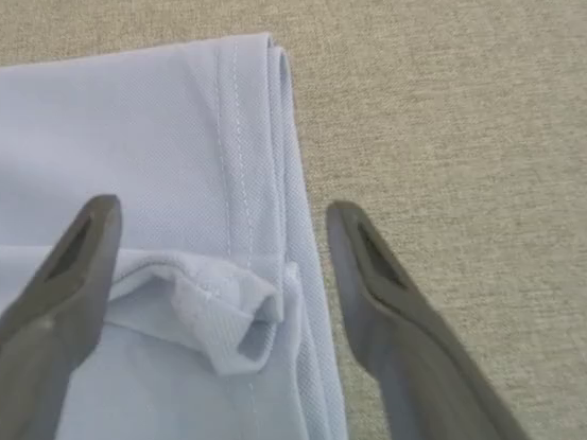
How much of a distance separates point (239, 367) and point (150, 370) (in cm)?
2.8

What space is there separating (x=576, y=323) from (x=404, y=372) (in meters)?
0.102

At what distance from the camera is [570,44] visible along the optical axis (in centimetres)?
19.4

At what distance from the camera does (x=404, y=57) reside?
0.192 metres

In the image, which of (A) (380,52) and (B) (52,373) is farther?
(A) (380,52)

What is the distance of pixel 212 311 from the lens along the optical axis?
14.6cm

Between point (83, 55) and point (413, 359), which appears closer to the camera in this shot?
point (413, 359)

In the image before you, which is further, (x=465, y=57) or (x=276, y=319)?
(x=465, y=57)

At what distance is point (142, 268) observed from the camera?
5.90 inches

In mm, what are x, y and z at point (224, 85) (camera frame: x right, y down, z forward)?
(-23, -45, 171)

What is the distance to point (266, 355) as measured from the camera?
15.0 centimetres

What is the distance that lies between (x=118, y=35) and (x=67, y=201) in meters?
0.082

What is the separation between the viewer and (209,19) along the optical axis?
0.660 ft

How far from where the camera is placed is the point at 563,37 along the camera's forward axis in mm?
195

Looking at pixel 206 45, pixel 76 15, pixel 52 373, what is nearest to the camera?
pixel 52 373

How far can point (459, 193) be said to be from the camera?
17.4cm

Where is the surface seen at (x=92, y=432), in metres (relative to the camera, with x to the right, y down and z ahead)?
(-0.058, 0.062, 0.150)

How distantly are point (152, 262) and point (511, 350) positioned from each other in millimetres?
102

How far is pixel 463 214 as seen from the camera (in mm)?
171

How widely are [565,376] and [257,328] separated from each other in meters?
0.082

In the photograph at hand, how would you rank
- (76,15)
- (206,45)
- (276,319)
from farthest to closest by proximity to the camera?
1. (76,15)
2. (206,45)
3. (276,319)

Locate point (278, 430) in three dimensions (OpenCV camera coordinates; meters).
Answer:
(-0.004, 0.057, 0.148)

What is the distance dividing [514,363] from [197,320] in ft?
0.284
